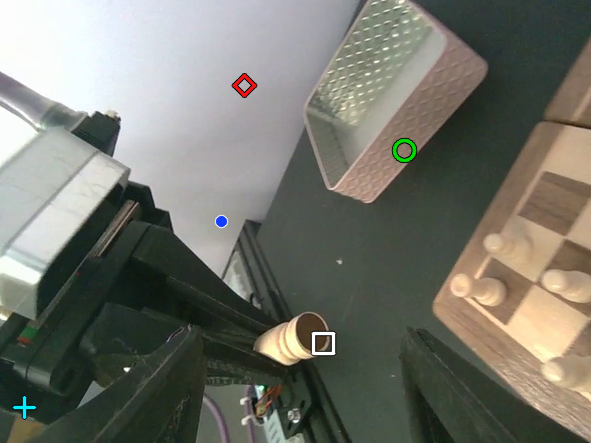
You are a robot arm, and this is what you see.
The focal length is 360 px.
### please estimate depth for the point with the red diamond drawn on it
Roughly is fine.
60 cm

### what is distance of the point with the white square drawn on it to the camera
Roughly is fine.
13 cm

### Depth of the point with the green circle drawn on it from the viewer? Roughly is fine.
34 cm

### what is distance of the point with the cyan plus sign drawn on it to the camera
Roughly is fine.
12 cm

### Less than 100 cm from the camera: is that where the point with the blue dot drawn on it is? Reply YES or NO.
YES

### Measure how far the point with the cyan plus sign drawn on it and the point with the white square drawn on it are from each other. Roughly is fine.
11 cm

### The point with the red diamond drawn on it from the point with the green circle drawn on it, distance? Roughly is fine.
36 cm

